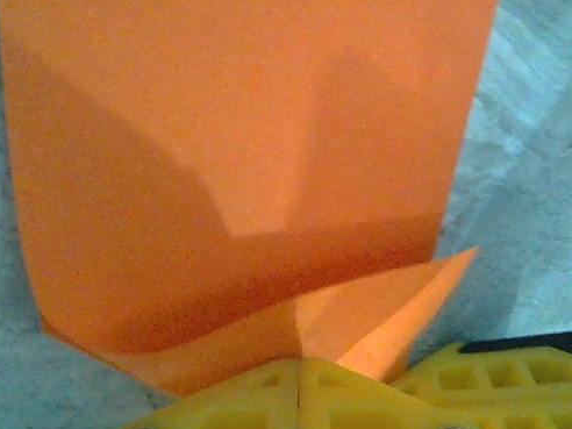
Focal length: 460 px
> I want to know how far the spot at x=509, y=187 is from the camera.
5.6 inches.
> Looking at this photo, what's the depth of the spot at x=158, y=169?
2.6 inches.
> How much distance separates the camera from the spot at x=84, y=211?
2.4 inches.
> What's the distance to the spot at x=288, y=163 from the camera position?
3.2 inches.
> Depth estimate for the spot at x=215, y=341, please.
3.1 inches.
